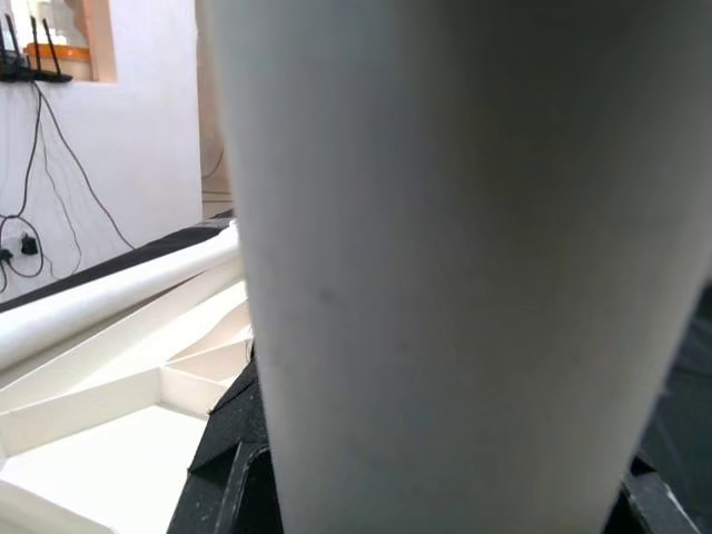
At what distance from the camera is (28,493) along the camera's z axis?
0.244 meters

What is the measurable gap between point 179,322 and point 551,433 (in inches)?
16.63

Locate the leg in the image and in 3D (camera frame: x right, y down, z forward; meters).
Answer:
(446, 221), at (0.009, -0.004, 0.046)

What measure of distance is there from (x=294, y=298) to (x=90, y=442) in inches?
12.52

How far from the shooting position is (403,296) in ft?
0.163

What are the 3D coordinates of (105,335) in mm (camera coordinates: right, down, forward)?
(-204, 60, 368)

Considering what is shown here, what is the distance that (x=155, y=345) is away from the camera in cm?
39.0

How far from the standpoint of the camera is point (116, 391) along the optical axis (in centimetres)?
31.7

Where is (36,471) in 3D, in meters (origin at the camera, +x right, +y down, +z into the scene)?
(-0.192, 0.126, 0.273)

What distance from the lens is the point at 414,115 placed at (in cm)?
4.4

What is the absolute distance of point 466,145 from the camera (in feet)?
0.143

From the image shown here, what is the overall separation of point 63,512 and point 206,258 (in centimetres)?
28.9

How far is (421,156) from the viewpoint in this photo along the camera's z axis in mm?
45

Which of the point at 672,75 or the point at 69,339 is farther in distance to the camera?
the point at 69,339

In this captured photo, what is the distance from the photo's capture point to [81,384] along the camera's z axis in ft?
1.090

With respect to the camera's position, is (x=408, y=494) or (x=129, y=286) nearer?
(x=408, y=494)

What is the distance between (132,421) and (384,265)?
0.334 m
